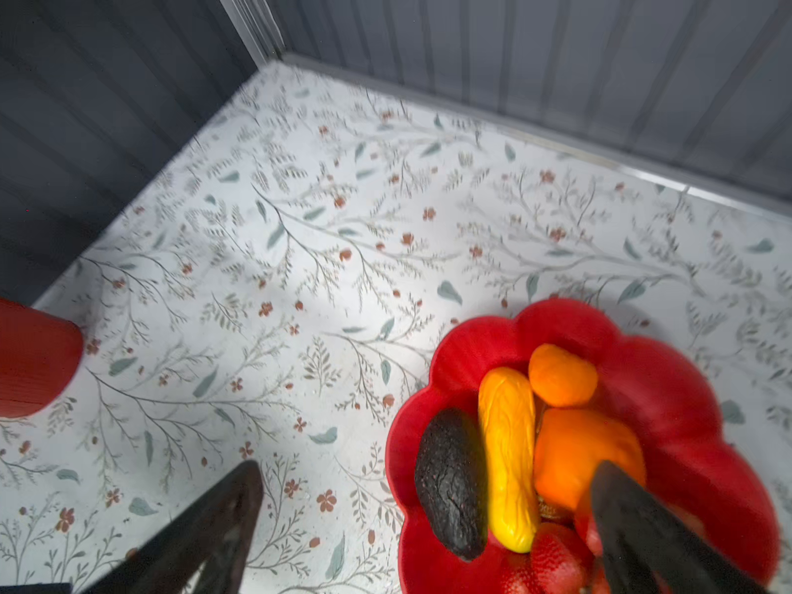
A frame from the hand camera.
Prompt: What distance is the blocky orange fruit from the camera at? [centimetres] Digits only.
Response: 22.5

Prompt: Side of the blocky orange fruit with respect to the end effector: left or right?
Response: right

